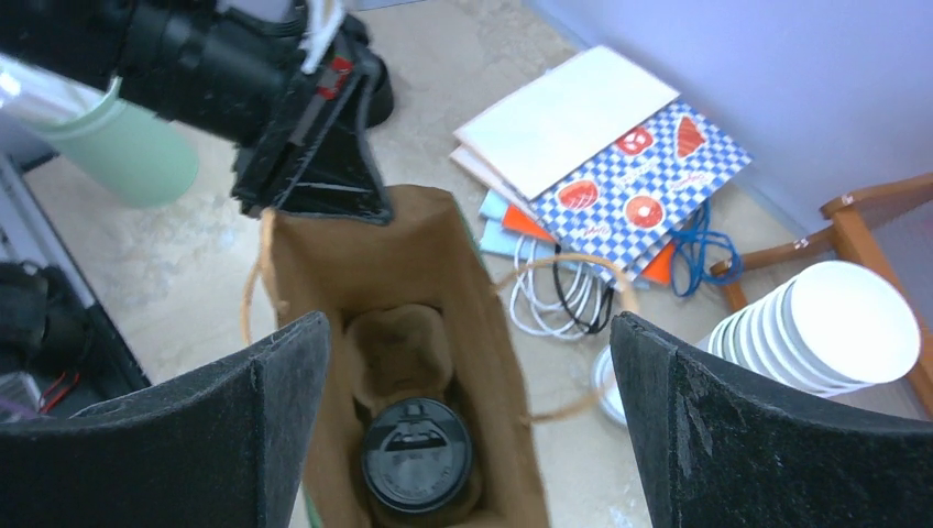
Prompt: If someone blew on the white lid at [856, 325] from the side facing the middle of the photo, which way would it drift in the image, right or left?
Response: Right.

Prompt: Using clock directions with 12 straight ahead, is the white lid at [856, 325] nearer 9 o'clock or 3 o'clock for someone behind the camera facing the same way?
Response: 3 o'clock.

